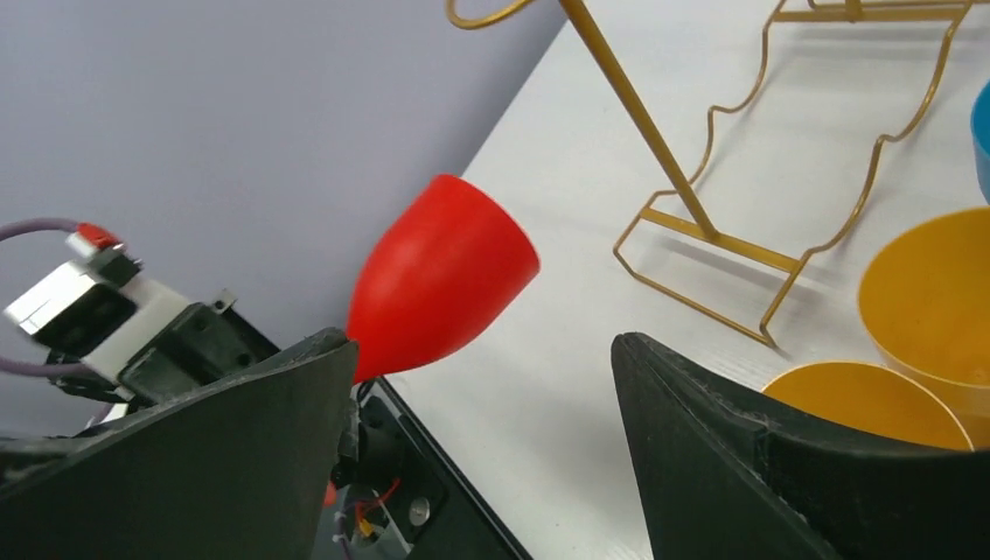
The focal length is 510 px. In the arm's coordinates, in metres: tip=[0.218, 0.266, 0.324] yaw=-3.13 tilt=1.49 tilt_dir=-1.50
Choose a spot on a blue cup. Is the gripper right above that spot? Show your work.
Blue cup: at (981, 175)
Where the gripper would land: (766, 502)
Gap right in the image ~ 0.165 m
Gap up in the image ~ 0.109 m
Image right, in the arm's axes = (cos(yaw), sin(yaw)) = (cos(-3.13), sin(-3.13)) = (-1.000, -0.012)
Image up, in the arm's axes = (-sin(yaw), cos(yaw)) = (0.012, -1.000)
Move = gap right * image right + gap up * image up = 0.165 * (-1.000, -0.012) + 0.109 * (0.012, -1.000) = (-0.164, -0.111) m
Goal = tip + move = (0.218, 0.266) + (-0.164, -0.111) = (0.054, 0.155) m
Distance to move = sqrt((-0.164)**2 + (-0.111)**2) = 0.198 m
Lined up (within 0.02 m)? 0.198 >= 0.02, so no
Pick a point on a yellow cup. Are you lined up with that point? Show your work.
Yellow cup: at (926, 279)
Where the gripper would land: (766, 502)
Gap right in the image ~ 0.128 m
Gap up in the image ~ 0.072 m
Image right, in the arm's axes = (cos(yaw), sin(yaw)) = (cos(-3.13), sin(-3.13)) = (-1.000, -0.012)
Image up, in the arm's axes = (-sin(yaw), cos(yaw)) = (0.012, -1.000)
Move = gap right * image right + gap up * image up = 0.128 * (-1.000, -0.012) + 0.072 * (0.012, -1.000) = (-0.127, -0.074) m
Goal = tip + move = (0.218, 0.266) + (-0.127, -0.074) = (0.091, 0.192) m
Distance to move = sqrt((-0.127)**2 + (-0.074)**2) = 0.147 m
Lined up (within 0.02 m)? 0.147 >= 0.02, so no
